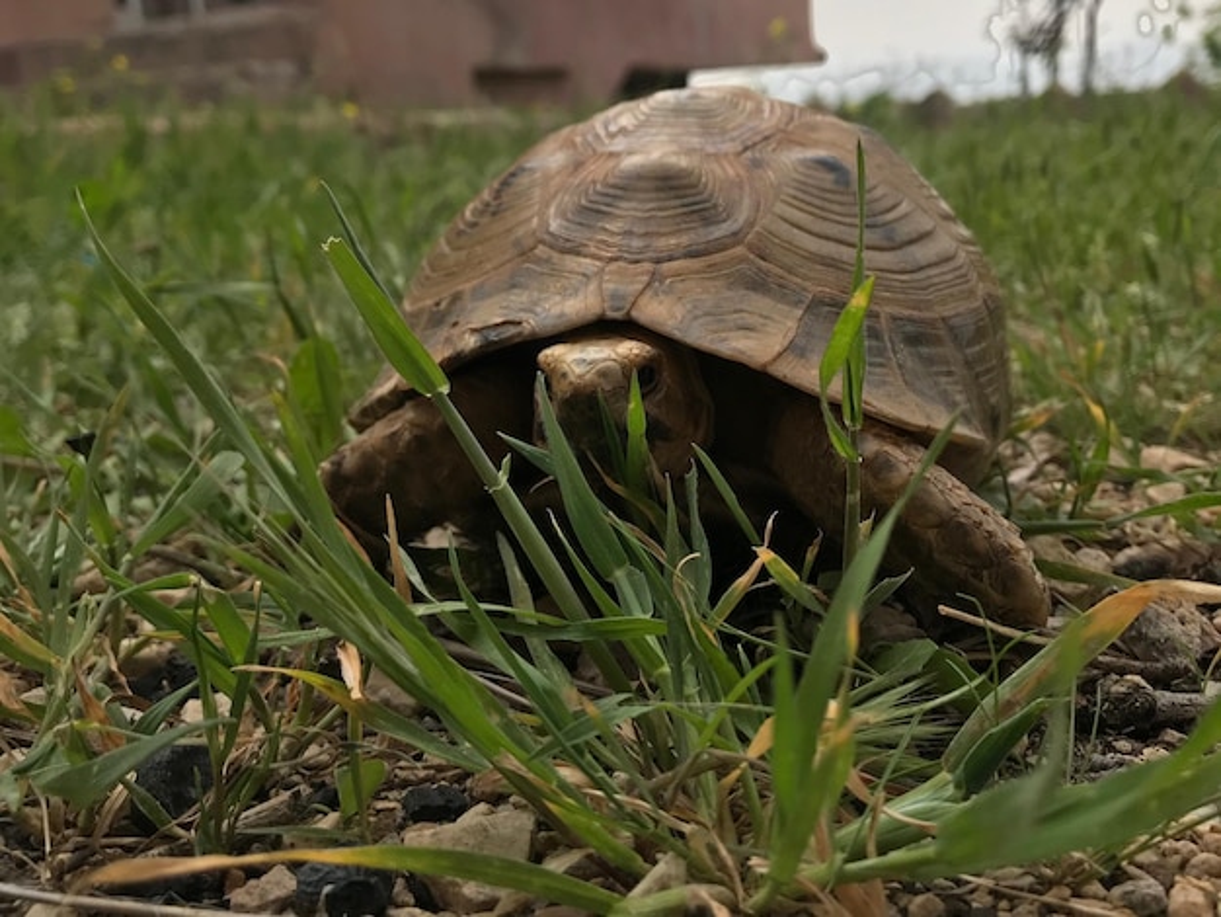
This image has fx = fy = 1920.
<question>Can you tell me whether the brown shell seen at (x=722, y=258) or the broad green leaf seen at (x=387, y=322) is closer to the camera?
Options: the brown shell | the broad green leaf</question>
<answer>the broad green leaf</answer>
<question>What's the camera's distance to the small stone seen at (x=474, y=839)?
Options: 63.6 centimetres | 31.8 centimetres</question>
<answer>31.8 centimetres</answer>
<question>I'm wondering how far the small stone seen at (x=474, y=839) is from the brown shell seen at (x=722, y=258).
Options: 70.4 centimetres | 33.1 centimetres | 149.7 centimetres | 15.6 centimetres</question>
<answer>15.6 centimetres</answer>
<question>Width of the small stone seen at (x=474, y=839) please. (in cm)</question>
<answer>1.5 centimetres.</answer>
